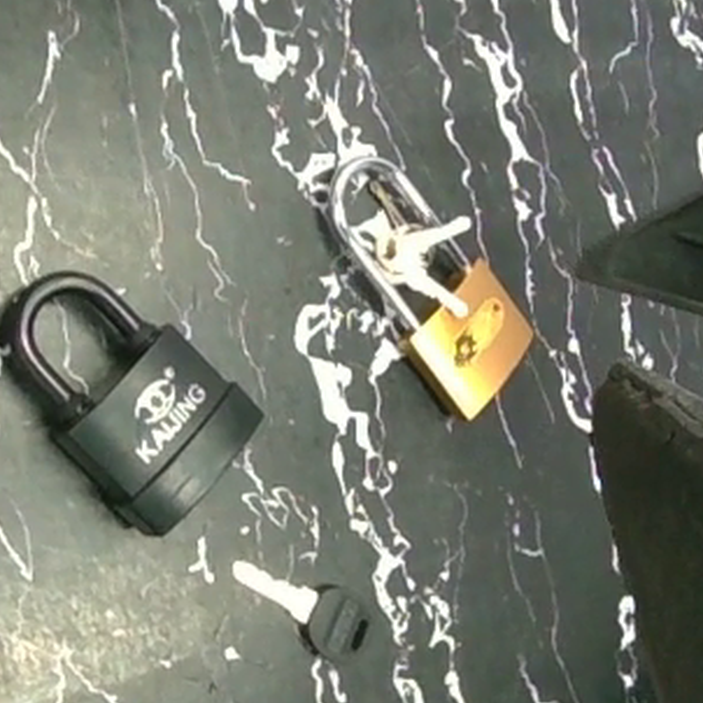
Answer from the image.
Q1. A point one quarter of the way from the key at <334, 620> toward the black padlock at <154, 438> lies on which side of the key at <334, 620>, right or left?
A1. left

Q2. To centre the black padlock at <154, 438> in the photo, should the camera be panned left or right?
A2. left

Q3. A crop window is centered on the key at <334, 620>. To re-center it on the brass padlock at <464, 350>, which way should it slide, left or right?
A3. right

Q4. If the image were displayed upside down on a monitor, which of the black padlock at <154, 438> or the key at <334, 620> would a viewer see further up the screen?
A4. the key

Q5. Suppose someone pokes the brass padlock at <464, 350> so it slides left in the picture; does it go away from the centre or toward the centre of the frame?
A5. toward the centre

